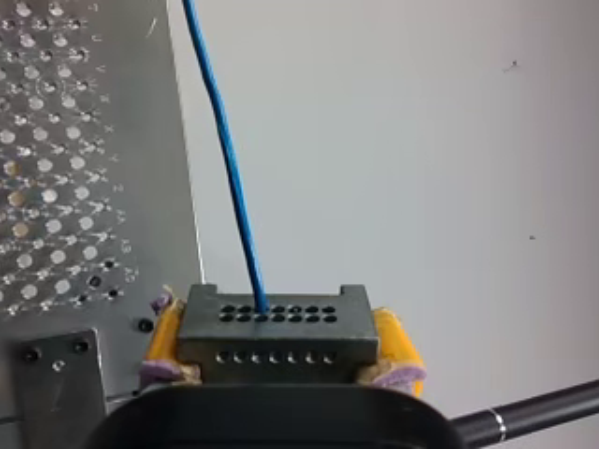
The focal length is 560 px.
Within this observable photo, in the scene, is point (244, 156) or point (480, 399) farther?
point (480, 399)

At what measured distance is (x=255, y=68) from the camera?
43.0 centimetres

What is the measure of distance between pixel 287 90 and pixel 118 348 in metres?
0.228

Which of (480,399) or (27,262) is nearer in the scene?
(27,262)

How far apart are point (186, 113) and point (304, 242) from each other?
5.21 inches

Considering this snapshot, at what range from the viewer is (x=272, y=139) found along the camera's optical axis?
1.424ft

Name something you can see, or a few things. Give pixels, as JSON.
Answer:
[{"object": "cable", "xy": [233, 159]}, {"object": "connector", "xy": [276, 332]}]

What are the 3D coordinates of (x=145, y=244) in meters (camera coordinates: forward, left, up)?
(0.382, 0.106, -0.013)

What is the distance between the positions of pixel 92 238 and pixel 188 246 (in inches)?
2.51

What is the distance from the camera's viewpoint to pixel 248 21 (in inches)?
16.75

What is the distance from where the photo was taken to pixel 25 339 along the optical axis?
353 mm

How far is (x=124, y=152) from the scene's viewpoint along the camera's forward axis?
379 mm

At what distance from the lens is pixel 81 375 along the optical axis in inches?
14.21

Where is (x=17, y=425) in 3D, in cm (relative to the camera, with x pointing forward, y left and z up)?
(35.0, 18.0, -12.9)

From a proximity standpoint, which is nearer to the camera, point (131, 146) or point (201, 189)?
point (131, 146)

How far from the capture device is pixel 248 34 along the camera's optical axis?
1.401 feet

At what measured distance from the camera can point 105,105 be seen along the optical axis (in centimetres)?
37.5

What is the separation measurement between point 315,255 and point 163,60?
0.183 meters
